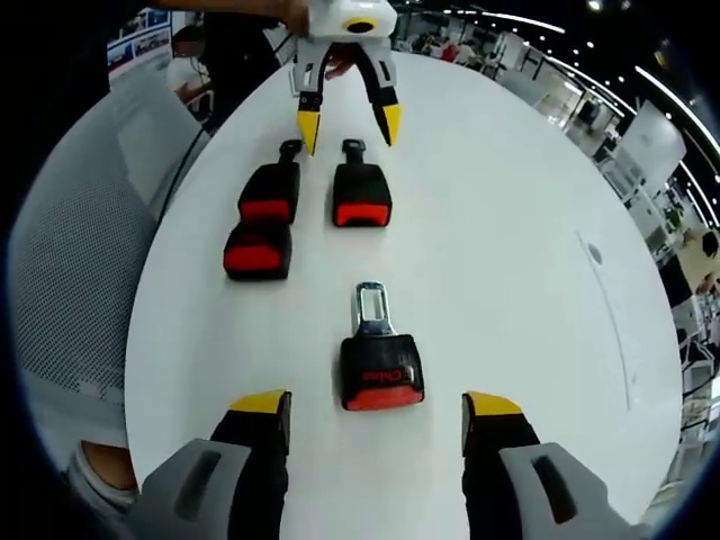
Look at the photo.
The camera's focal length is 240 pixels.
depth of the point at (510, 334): 18.2 cm.
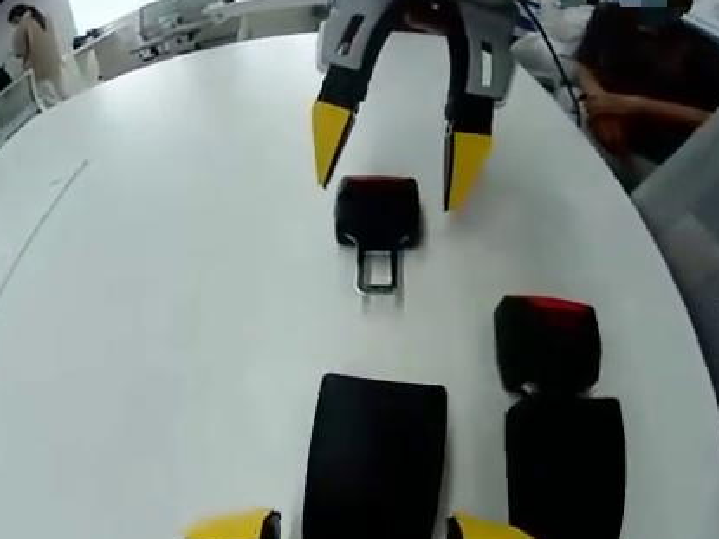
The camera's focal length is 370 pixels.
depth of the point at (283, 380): 16.8 cm.
